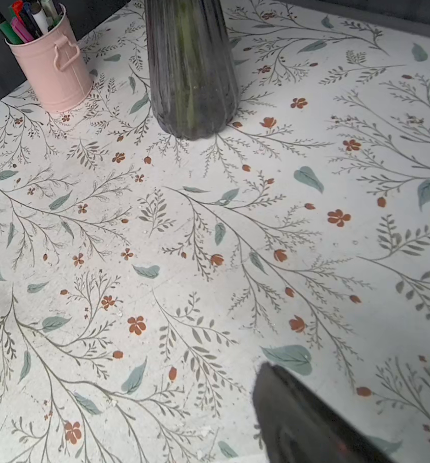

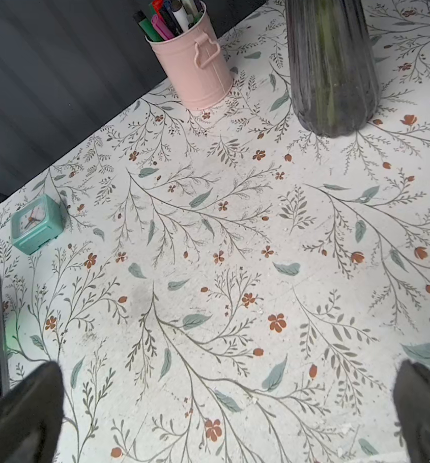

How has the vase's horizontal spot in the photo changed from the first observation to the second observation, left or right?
right
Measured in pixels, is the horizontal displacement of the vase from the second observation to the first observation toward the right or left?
left
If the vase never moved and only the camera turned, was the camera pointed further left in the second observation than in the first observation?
yes
